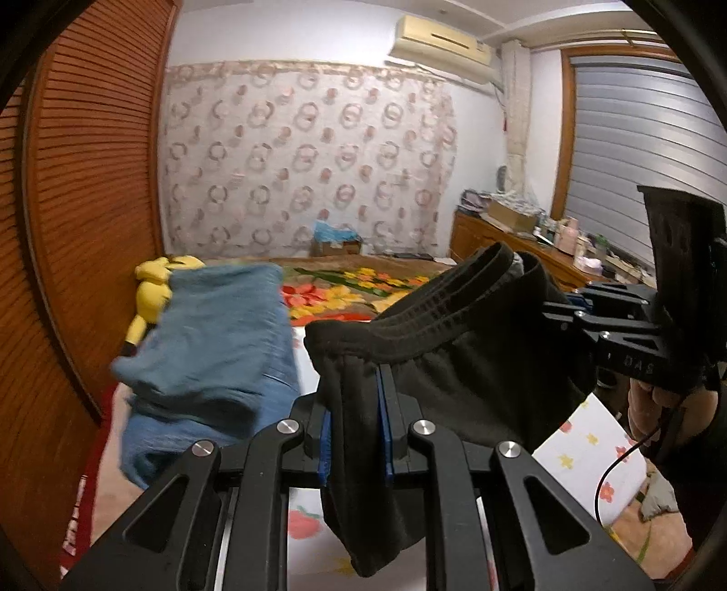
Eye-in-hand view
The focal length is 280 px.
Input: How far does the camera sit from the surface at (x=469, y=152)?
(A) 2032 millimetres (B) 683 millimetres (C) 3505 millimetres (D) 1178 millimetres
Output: A
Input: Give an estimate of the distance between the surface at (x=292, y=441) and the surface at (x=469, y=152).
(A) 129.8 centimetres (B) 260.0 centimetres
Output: B
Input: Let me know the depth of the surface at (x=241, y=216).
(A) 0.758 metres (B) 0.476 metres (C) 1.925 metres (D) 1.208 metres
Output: C
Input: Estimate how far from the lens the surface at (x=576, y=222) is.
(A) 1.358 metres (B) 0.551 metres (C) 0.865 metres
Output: A
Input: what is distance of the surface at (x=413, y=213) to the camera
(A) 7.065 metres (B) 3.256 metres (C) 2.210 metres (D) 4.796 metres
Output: C
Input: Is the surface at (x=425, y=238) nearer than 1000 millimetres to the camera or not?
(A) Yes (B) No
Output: B
